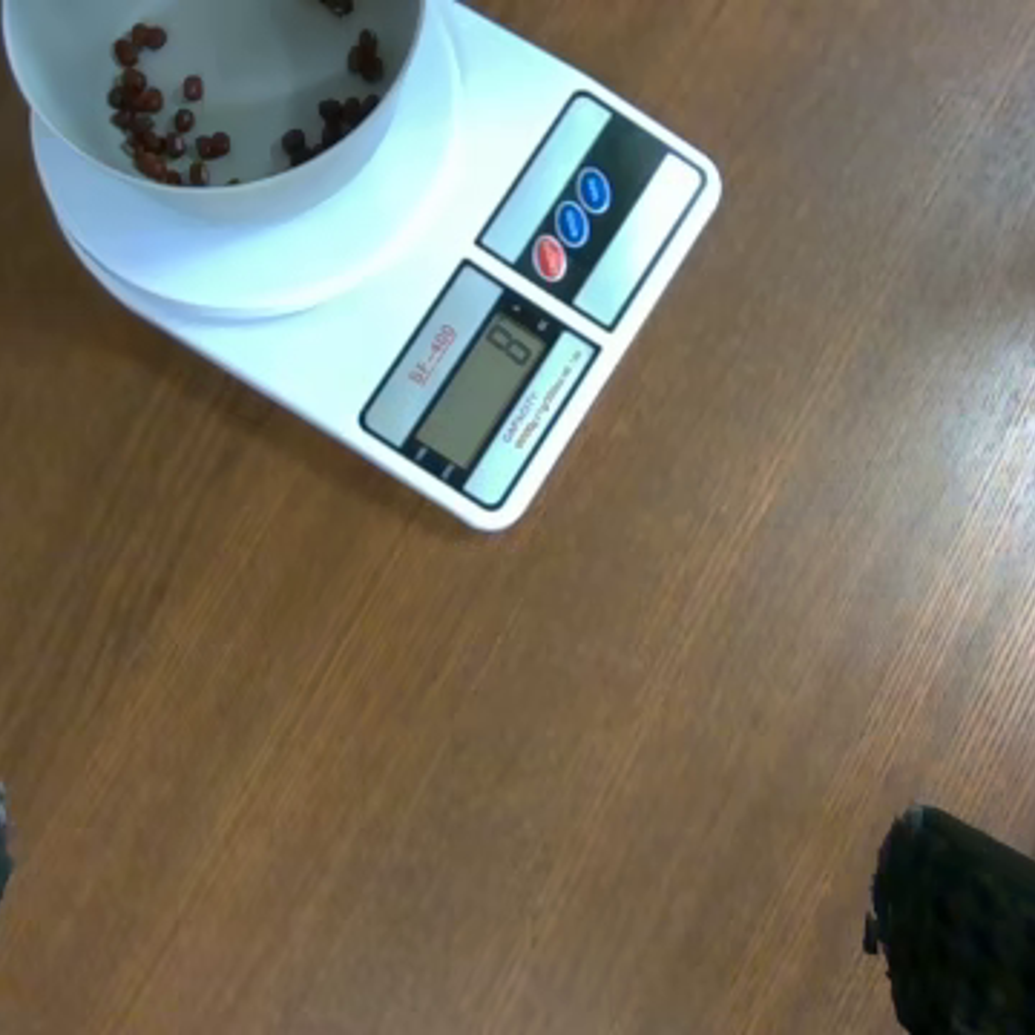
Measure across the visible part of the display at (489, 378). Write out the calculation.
Real span ≈ 5.1 cm
Edge pixels: (440, 455), (521, 329)
Span in the image = √((521 - 440)² + (455 - 329)²) = 150 px
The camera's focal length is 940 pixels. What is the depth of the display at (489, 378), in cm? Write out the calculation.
Depth = focal length · real span / span in the image = 940 · 5.1 / 150 = 32.0 cm
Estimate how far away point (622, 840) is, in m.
0.309
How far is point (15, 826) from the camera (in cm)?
31.4
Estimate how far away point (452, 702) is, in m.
0.316
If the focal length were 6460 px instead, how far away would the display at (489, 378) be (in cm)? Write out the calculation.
Depth = focal length · real span / span in the image = 6460 · 5.1 / 150 = 219.6 cm
